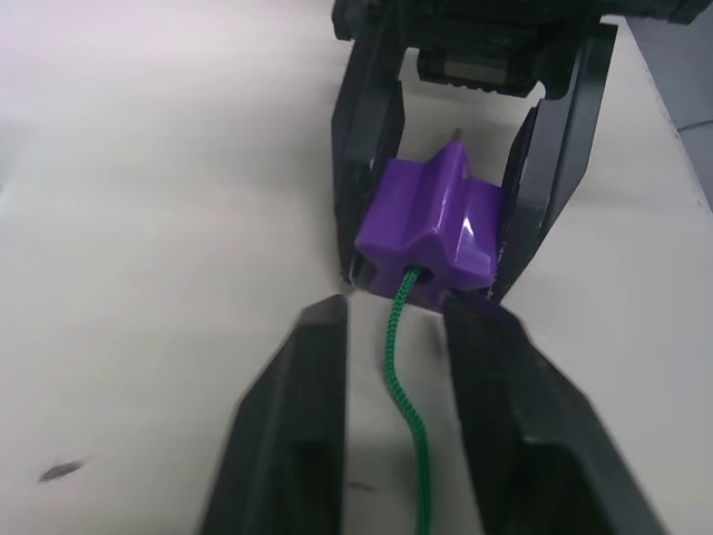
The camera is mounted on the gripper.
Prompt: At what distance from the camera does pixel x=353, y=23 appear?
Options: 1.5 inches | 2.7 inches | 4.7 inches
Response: 4.7 inches

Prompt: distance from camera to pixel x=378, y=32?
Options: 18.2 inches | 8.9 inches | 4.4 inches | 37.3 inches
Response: 4.4 inches

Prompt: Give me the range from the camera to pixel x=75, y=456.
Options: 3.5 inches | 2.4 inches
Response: 3.5 inches

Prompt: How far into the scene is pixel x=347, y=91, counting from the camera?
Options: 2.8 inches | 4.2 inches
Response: 4.2 inches

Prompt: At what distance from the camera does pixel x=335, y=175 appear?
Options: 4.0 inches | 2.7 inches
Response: 4.0 inches

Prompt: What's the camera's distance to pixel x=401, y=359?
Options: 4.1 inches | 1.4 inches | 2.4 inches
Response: 4.1 inches

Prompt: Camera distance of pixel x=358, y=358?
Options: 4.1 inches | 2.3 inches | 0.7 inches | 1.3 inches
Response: 4.1 inches

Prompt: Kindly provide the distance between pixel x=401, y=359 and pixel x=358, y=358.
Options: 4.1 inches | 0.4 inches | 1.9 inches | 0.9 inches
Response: 0.4 inches

